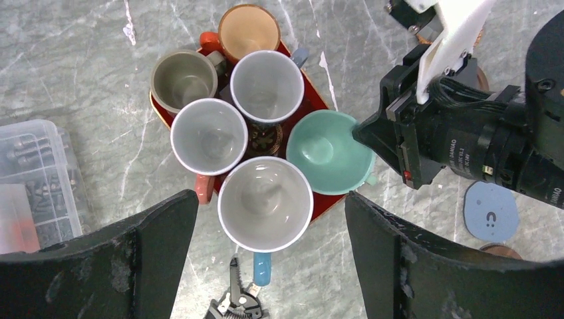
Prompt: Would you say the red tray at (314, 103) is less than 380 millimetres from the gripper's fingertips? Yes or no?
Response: Yes

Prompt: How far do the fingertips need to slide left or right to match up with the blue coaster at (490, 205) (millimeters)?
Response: 293 millimetres to the right

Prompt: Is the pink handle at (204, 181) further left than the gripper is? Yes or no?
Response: Yes

